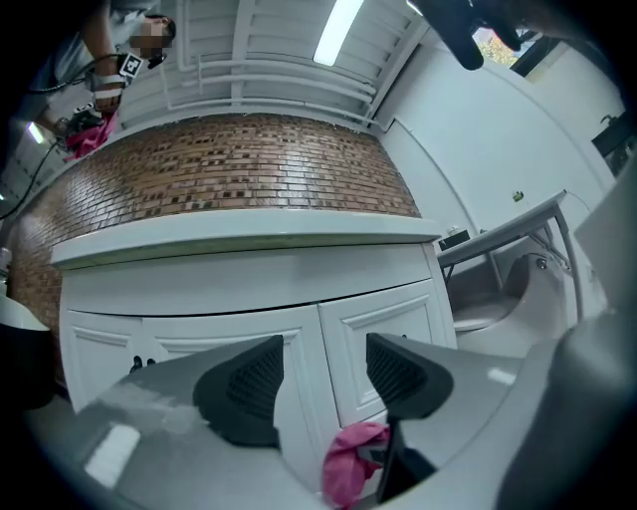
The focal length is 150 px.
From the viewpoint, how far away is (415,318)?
26.8 centimetres

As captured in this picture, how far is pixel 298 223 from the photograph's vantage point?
0.218 metres

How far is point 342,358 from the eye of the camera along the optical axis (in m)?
0.207

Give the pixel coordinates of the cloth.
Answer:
(351, 464)

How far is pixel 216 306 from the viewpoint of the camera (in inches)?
7.21

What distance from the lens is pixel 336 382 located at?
19.2 centimetres

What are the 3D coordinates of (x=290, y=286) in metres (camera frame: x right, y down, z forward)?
(-0.046, 0.044, 0.222)

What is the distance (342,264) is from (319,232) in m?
0.072

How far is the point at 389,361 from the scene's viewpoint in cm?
6.5

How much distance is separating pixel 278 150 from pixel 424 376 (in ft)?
4.189

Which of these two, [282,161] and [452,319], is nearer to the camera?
[452,319]

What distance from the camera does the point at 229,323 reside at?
0.597 ft

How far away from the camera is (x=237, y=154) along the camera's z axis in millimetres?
849

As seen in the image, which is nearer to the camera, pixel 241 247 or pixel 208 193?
pixel 241 247

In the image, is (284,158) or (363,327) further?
(284,158)

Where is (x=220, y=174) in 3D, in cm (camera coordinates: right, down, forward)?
(-62.6, -51.6, 76.9)

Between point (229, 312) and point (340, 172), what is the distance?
1.136 m

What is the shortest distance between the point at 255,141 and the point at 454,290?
179.4cm
